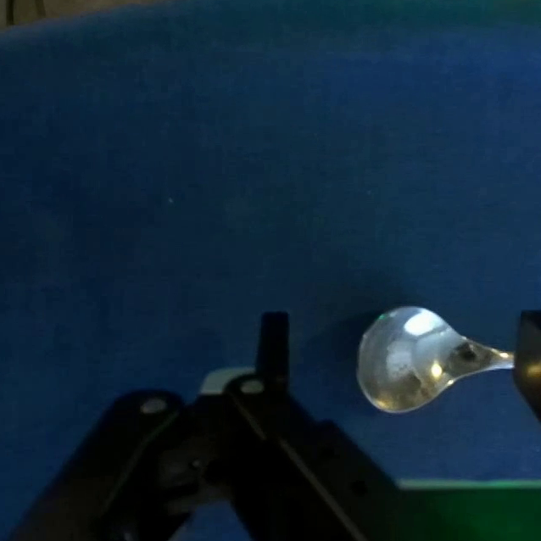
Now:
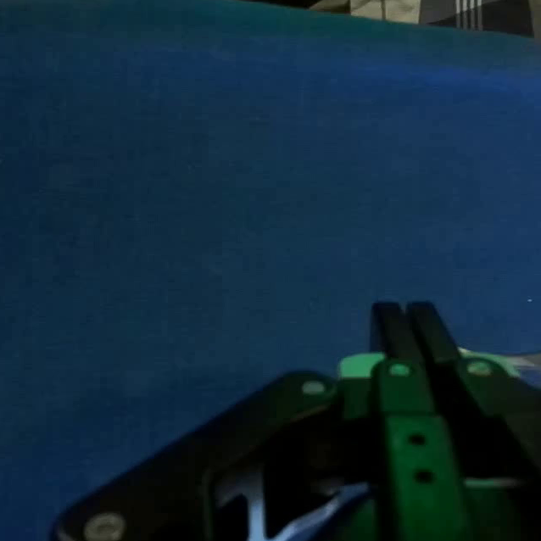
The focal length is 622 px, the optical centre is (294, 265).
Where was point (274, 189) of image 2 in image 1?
[459, 211]
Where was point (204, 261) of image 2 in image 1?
[384, 299]
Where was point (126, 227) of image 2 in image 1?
[304, 267]
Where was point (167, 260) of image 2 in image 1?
[346, 301]
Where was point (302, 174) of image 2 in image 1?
[489, 191]
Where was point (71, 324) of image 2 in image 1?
hidden
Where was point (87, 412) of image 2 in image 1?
hidden
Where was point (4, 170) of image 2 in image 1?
[177, 211]
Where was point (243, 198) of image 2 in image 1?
[426, 224]
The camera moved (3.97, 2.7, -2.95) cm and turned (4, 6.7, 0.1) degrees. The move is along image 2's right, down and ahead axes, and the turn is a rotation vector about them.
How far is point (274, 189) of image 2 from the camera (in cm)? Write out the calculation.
Same point in image 1: (459, 211)
Lens distortion: small
With the camera's turn undone = (459, 211) rotated by (-4, -6.7, -0.1) degrees = (383, 255)
Parallax in x = 383 - 274 = 109 px
Pixels from centre = 383 - 294 = 89 px
Depth = (focal length × move right - pixels from centre × move ahead) / parallax = (622 × 3.97 - 89 × (-2.95)) / 109 = (2469.34 - (-262.55)) / 109 = 2731.89 / 109 = 25.1 cm
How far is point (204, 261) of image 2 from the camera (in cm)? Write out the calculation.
Same point in image 1: (384, 299)
Lens distortion: small
With the camera's turn undone = (384, 299) rotated by (-4, -6.7, -0.1) degrees = (311, 342)
Parallax in x = 311 - 204 = 107 px
Pixels from centre = 311 - 294 = 17 px
Depth = (focal length × move right - pixels from centre × move ahead) / parallax = (622 × 3.97 - 17 × (-2.95)) / 107 = (2469.34 - (-50.15)) / 107 = 2519.49 / 107 = 23.5 cm
